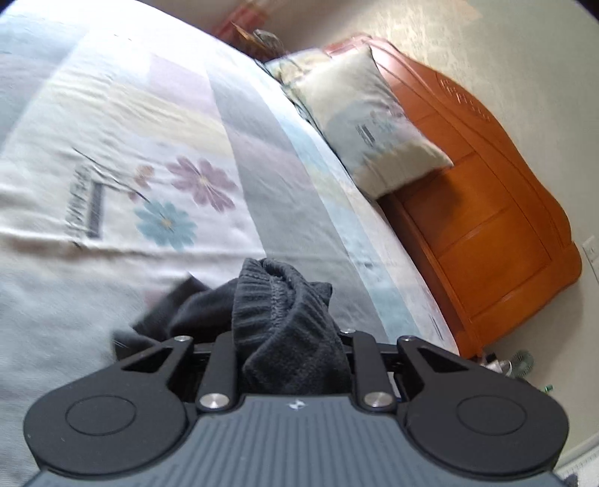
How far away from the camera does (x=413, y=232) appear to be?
956 mm

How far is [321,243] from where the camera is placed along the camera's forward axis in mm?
501

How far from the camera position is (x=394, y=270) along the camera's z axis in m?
0.723

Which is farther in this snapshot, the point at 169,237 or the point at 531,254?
the point at 531,254

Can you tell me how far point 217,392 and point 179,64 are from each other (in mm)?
725

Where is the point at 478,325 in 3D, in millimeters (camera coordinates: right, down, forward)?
(624, 248, 786)

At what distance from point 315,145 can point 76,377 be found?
2.975ft

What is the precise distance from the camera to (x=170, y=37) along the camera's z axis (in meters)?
0.616

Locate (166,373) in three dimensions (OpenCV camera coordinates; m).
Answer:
(-0.038, 0.035, 0.070)

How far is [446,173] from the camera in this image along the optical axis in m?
0.946

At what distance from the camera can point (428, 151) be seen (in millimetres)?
861

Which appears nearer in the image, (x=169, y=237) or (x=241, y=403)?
(x=241, y=403)

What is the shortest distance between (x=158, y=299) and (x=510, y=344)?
3.796ft

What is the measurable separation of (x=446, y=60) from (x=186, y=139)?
1482 millimetres

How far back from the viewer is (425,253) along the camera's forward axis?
3.033ft

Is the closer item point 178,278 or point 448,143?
point 178,278

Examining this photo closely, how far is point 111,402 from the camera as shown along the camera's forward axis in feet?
0.175

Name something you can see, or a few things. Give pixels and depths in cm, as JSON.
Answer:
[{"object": "wooden headboard", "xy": [487, 194], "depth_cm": 85.2}]
